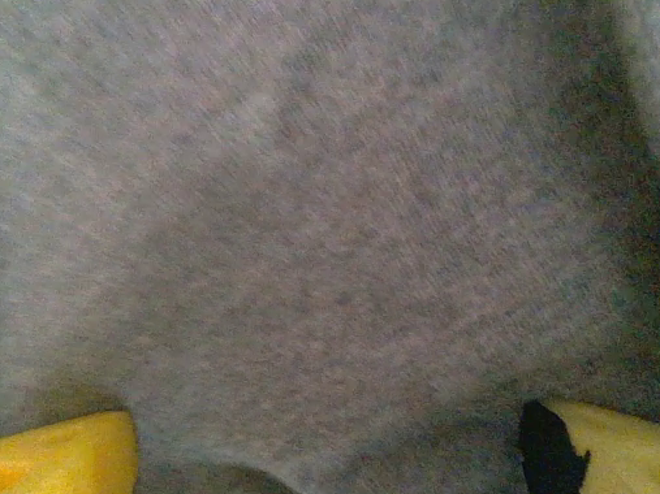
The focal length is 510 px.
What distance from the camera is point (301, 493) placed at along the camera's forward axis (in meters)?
0.101

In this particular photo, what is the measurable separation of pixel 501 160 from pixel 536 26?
0.070 ft

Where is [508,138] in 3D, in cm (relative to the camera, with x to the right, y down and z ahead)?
(3.0, -1.8, 8.5)

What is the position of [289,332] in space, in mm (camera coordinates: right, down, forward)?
(-8, 16, 96)

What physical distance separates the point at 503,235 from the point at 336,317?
1.29 inches

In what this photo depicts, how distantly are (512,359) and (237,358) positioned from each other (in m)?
0.050

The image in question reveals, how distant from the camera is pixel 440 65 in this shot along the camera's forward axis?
0.083 m

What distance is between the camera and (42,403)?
0.099m

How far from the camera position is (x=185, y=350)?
0.097 metres

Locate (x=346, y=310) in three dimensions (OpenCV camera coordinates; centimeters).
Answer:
(0.3, 1.1, 9.4)

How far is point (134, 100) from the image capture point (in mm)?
86

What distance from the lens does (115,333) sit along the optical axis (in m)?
0.096

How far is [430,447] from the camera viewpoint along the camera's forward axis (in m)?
0.099

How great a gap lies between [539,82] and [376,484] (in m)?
0.078

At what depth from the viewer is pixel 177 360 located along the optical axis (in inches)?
3.86

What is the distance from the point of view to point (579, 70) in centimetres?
7.9

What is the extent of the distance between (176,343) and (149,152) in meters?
0.036
